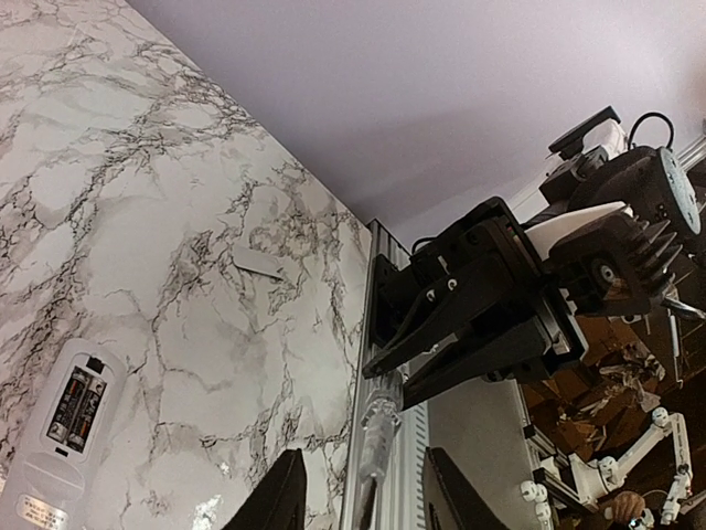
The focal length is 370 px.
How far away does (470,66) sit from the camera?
53.3 centimetres

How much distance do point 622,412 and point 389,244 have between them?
3.451 m

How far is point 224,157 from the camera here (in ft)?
1.420

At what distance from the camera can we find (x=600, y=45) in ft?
1.555

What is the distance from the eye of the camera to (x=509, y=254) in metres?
0.170

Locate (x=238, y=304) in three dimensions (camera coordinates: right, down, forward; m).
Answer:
(-0.108, 0.028, 0.321)

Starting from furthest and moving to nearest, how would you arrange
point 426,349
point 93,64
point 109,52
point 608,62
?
point 608,62 → point 109,52 → point 93,64 → point 426,349

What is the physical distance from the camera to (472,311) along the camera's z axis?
0.161m

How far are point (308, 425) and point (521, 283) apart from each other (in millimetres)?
221

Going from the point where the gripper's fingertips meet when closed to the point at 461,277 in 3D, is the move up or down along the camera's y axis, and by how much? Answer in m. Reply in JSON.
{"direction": "up", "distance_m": 0.051}

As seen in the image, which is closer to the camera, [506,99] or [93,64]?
[93,64]

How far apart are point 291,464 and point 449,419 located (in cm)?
46.3

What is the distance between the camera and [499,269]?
0.166 meters

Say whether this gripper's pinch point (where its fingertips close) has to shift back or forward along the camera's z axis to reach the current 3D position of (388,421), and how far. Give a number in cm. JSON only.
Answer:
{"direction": "forward", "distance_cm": 5.9}

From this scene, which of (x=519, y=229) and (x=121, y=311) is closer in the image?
(x=519, y=229)

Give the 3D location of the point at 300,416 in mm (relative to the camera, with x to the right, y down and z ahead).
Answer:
(-51, 123, 300)

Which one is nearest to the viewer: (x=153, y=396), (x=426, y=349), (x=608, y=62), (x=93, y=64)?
(x=426, y=349)

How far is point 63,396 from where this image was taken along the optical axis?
0.482 ft

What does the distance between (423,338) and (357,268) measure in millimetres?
386

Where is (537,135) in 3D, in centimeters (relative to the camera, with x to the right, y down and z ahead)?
(31.8, -24.5, 58.3)

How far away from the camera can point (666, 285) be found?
9.4 cm

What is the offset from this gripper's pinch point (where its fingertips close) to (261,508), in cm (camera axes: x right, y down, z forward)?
(-2.1, -0.6, -3.0)

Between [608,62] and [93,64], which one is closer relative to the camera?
[93,64]

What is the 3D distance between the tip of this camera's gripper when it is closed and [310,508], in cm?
20.5

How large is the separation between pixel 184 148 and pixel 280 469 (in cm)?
39.8

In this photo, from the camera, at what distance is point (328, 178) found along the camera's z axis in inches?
25.94

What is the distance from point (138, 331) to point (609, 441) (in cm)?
418.4
